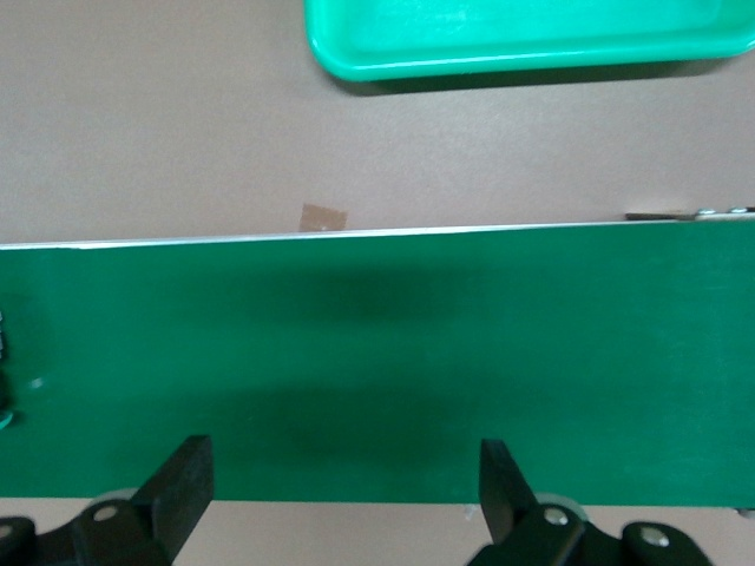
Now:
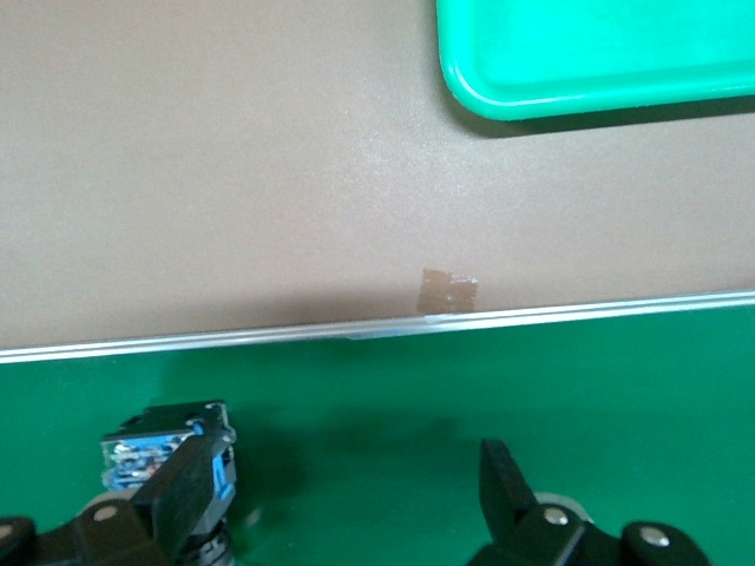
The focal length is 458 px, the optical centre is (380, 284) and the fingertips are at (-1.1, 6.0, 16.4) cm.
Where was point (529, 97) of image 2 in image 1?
[378, 62]
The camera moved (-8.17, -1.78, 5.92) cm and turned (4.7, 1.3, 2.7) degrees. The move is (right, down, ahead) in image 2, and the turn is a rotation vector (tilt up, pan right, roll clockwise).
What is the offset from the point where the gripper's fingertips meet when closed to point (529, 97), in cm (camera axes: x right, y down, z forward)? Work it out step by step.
In image 1: (378, 62)
Lens distortion: small
Without the rotation = (378, 62) rotated by (-4.7, -1.3, -2.7) degrees = (359, 107)
Shift in x = 359 − 529 = -170 px
Pixels from centre = 359 − 380 = -21 px
Depth = (focal length × move right − pixels from centre × move ahead) / shift = (458 × (-8.17) − (-21) × 5.92) / (-170) = (-3741.86 − (-124.32)) / (-170) = -3617.54 / (-170) = 21.3 cm
Right of the camera = (x − centre x) × depth / focal length = (529 − 380) × 21.3 / 458 = 6.9 cm
Down from the camera = (y − centre y) × depth / focal length = (97 − 284) × 21.3 / 458 = -8.7 cm
From the fingertips = (right, down, depth) − fingertips = (6.9, -8.7, 21.3) − (-1.1, 6.0, 16.4) = (8.0, -14.7, 4.9) cm
Would the fingertips close on that exact spot? no
